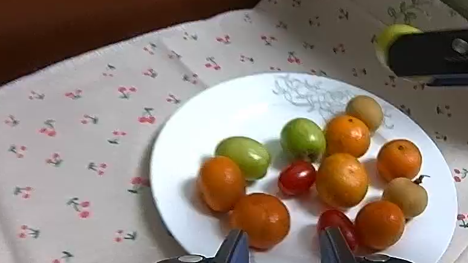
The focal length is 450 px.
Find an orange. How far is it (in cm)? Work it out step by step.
Location: (262, 216)
Endpoints: (242, 198), (281, 240)
Size in the image = sqrt((281 - 242)^2 + (240 - 198)^2) = 57 px
Real size ≈ 3.2 cm
Distance = focal length * real size / size in the image = 450 * 3.2 / 57 = 25.3 cm
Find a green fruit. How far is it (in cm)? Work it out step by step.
Location: (248, 153)
Endpoints: (225, 138), (266, 171)
Size in the image = sqrt((266 - 225)^2 + (171 - 138)^2) = 53 px
Real size ≈ 3.3 cm
Distance = focal length * real size / size in the image = 450 * 3.3 / 53 = 28.0 cm
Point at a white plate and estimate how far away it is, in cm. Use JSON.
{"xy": [255, 107], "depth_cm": 34.4}
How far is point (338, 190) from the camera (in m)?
0.271
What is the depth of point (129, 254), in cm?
24.2
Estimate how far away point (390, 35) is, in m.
0.191
